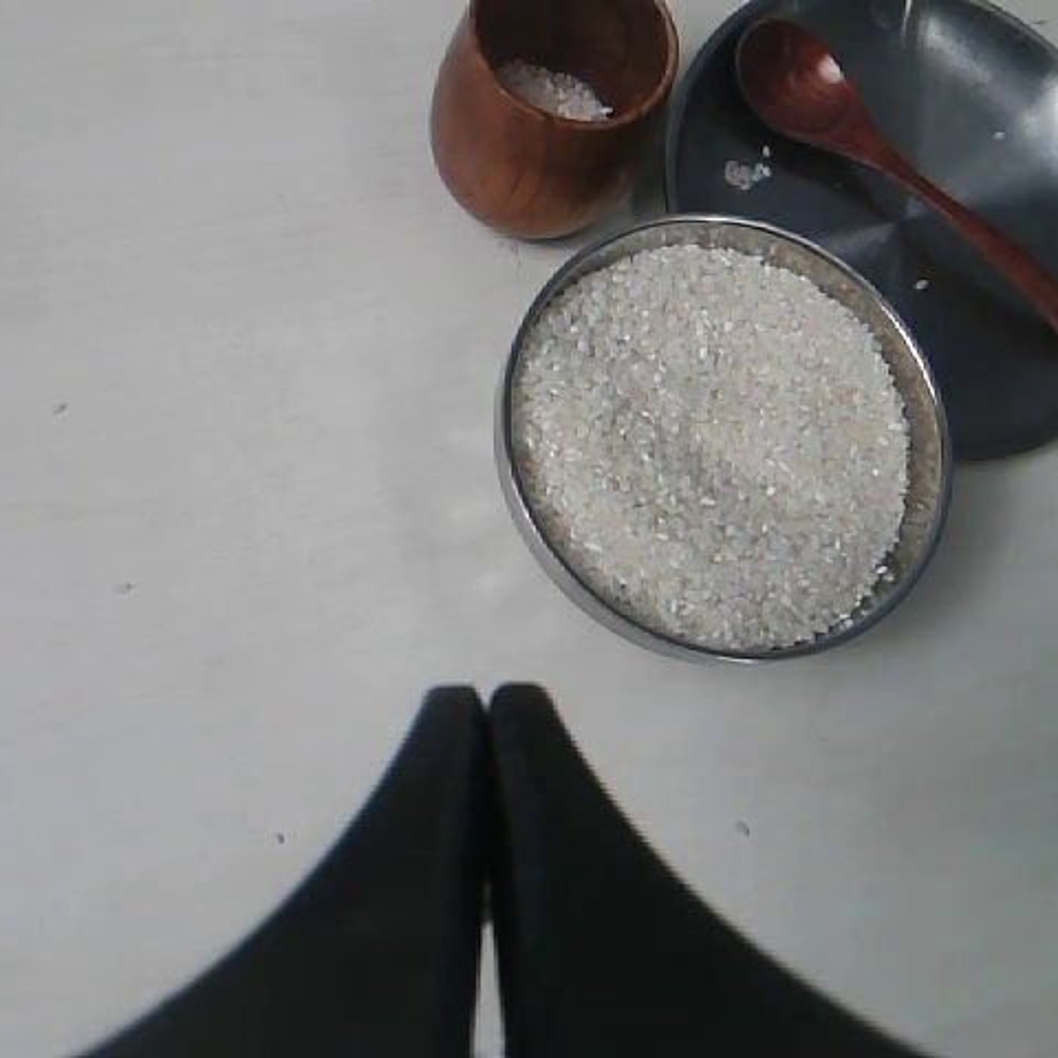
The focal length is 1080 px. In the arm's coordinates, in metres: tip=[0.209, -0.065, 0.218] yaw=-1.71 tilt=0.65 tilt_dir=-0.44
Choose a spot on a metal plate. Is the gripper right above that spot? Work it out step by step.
Metal plate: at (964, 87)
Where the gripper would land: (317, 764)
Offset right in the picture ≈ 0.249 m
Offset up in the picture ≈ 0.267 m
Picture right, in the arm's axes = (cos(yaw), sin(yaw)) = (cos(-1.71), sin(-1.71)) = (-0.139, -0.990)
Picture up, in the arm's axes = (-sin(yaw), cos(yaw)) = (0.990, -0.139)
Move = offset right × picture right + offset up × picture up = 0.249 × (-0.139, -0.990) + 0.267 × (0.990, -0.139) = (0.230, -0.284) m
Goal = tip + move = (0.209, -0.065) + (0.230, -0.284) = (0.439, -0.349) m
Length of the move = √(0.230² + (-0.284)²) = 0.365 m
Lined up (within 0.02 m)? 0.365 ≥ 0.02, so no
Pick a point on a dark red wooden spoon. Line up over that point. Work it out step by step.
Dark red wooden spoon: at (792, 78)
Where the gripper would land: (317, 764)
Offset right in the picture ≈ 0.171 m
Offset up in the picture ≈ 0.257 m
Picture right, in the arm's axes = (cos(yaw), sin(yaw)) = (cos(-1.71), sin(-1.71)) = (-0.139, -0.990)
Picture up, in the arm's axes = (-sin(yaw), cos(yaw)) = (0.990, -0.139)
Move = offset right × picture right + offset up × picture up = 0.171 × (-0.139, -0.990) + 0.257 × (0.990, -0.139) = (0.231, -0.205) m
Goal = tip + move = (0.209, -0.065) + (0.231, -0.205) = (0.440, -0.270) m
Length of the move = √(0.231² + (-0.205)²) = 0.309 m
Lined up before the move (within 0.02 m)? 0.309 ≥ 0.02, so no
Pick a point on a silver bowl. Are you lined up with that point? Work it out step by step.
Silver bowl: at (776, 247)
Where the gripper would land: (317, 764)
Offset right in the picture ≈ 0.133 m
Offset up in the picture ≈ 0.159 m
Picture right, in the arm's axes = (cos(yaw), sin(yaw)) = (cos(-1.71), sin(-1.71)) = (-0.139, -0.990)
Picture up, in the arm's axes = (-sin(yaw), cos(yaw)) = (0.990, -0.139)
Move = offset right × picture right + offset up × picture up = 0.133 × (-0.139, -0.990) + 0.159 × (0.990, -0.139) = (0.139, -0.154) m
Goal = tip + move = (0.209, -0.065) + (0.139, -0.154) = (0.348, -0.219) m
Length of the move = √(0.139² + (-0.154)²) = 0.207 m
Lined up (within 0.02 m)? 0.207 ≥ 0.02, so no
